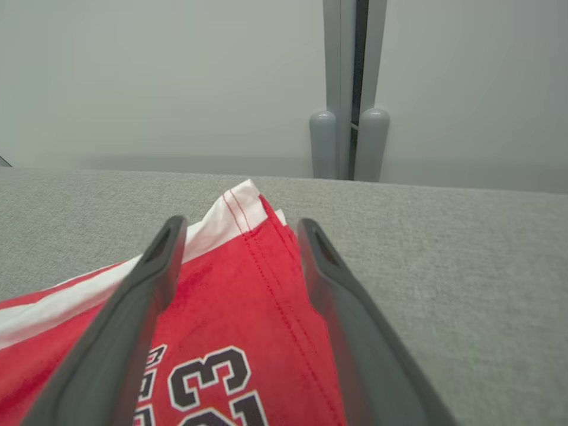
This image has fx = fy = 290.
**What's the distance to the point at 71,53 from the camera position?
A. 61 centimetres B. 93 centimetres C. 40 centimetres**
C

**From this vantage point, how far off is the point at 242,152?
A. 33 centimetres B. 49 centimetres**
B

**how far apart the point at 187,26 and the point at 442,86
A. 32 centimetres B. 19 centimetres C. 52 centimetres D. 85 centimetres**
A

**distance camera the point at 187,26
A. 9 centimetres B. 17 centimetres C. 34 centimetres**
C

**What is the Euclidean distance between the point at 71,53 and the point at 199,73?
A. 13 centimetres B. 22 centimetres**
B

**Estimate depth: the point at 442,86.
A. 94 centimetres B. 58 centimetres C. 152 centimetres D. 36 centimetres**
D

